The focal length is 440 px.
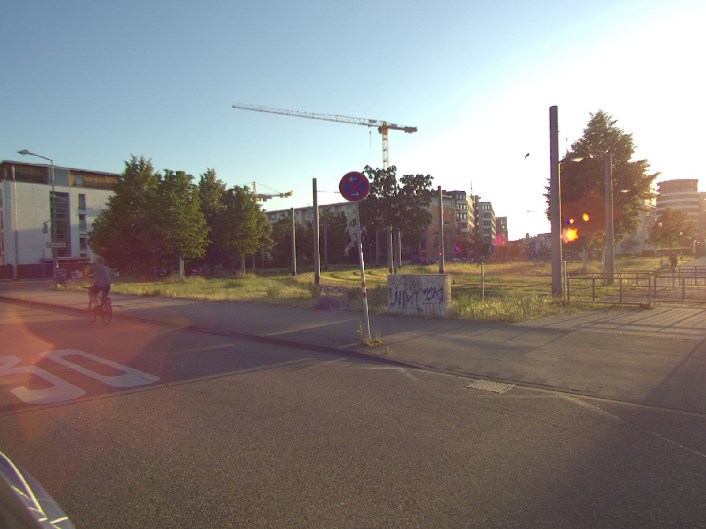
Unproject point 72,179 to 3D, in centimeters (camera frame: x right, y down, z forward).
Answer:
(-3953, -1173, 6396)

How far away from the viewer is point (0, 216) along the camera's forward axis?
60.1 metres

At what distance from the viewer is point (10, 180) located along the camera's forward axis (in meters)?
59.0

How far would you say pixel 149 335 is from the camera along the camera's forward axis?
1015 centimetres

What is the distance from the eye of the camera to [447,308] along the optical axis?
10.4 metres

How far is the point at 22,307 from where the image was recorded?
19420 millimetres

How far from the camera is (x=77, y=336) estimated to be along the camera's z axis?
10169 mm

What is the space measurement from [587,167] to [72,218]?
65085 mm

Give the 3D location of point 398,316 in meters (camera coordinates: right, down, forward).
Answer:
(1.12, 1.26, 10.85)

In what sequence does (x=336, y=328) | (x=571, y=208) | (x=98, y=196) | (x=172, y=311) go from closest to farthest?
(x=336, y=328) < (x=172, y=311) < (x=571, y=208) < (x=98, y=196)

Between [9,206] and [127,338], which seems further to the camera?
[9,206]

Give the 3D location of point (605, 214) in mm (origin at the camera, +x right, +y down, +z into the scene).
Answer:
(15220, -2954, 25877)

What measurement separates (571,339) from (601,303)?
19.9 ft

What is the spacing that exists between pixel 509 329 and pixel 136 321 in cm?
1034

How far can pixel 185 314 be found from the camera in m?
13.3

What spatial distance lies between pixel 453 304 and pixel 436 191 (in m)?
5.63

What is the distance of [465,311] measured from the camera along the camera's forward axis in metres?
10.2

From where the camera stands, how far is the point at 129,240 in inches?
1505

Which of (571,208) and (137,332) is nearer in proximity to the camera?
(137,332)

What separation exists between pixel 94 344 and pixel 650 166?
3029 cm

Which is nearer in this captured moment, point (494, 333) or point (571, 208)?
point (494, 333)

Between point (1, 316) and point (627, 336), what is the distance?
727 inches

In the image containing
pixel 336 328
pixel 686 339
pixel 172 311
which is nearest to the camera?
pixel 686 339
